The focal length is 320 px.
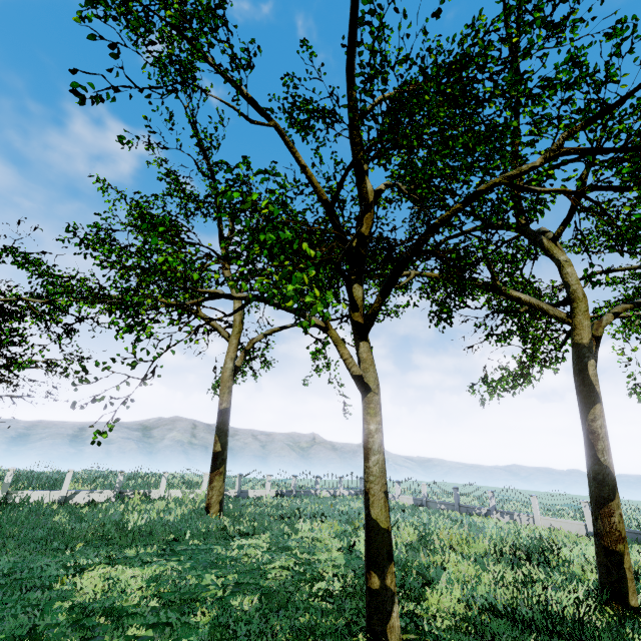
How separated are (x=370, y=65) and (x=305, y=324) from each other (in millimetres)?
7437

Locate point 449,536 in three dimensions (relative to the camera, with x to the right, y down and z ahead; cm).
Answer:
(690, 1157, 1719)

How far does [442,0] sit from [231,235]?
2294 centimetres

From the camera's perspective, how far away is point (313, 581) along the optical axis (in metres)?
11.0

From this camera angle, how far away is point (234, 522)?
18.1 m

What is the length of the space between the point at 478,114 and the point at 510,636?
15576 mm

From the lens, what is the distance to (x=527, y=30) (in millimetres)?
6590

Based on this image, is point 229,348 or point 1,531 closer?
point 1,531

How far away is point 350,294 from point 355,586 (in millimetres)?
9567

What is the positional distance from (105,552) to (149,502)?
11701 mm

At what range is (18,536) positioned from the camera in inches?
539

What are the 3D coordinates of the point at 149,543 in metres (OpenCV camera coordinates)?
(-7.60, 9.91, 14.26)

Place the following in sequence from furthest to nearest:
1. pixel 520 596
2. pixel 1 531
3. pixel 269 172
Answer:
1. pixel 1 531
2. pixel 520 596
3. pixel 269 172

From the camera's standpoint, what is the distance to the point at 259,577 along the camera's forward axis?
10.9m

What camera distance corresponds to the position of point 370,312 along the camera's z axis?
1085cm

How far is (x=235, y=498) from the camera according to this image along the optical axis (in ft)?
94.4

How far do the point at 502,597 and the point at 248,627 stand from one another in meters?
7.87

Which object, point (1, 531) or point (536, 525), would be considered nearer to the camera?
point (1, 531)

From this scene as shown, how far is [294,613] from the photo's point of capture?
851 cm

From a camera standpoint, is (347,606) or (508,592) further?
(508,592)

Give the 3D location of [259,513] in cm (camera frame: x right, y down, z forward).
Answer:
(-412, 1309, 2177)

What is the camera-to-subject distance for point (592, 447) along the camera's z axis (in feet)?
37.0

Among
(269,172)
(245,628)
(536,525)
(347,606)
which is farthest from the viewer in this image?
(536,525)
